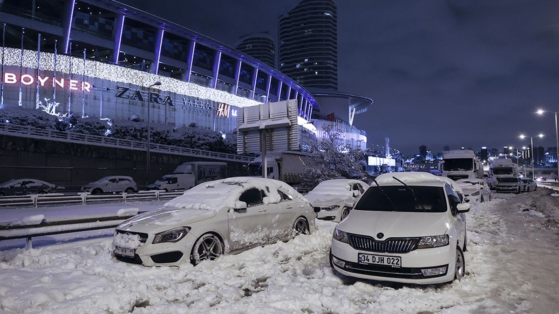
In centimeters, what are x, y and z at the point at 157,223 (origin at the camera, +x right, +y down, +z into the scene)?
(-218, 119, 614)

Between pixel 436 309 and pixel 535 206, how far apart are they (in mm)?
16806

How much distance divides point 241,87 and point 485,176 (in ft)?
150

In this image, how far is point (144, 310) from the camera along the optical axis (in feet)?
14.0

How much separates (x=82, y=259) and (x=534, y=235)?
11.3 m

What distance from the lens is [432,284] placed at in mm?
5203

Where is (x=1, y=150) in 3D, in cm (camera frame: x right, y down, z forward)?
(-2229, -56, 2745)

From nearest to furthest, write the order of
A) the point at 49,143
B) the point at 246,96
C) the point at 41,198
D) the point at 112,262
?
the point at 112,262 → the point at 41,198 → the point at 49,143 → the point at 246,96

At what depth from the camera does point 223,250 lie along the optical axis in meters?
6.55

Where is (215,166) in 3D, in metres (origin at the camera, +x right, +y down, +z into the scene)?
(-6.48, 1.00, 34.88)

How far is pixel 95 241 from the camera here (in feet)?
27.6

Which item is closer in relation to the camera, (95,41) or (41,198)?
(41,198)

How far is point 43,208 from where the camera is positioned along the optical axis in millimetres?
17906

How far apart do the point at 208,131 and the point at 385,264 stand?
1919 inches

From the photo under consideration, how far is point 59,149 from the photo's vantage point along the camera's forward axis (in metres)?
30.5

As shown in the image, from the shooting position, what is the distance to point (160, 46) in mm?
51906

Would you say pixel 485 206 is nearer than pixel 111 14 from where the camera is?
Yes

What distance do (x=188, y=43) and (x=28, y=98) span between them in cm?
2574

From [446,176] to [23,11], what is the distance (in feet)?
156

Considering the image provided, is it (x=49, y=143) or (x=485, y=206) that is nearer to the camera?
(x=485, y=206)

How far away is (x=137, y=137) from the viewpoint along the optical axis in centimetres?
4103

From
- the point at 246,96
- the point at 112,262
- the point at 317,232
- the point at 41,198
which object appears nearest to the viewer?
the point at 112,262

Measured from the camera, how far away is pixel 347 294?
4.85 m
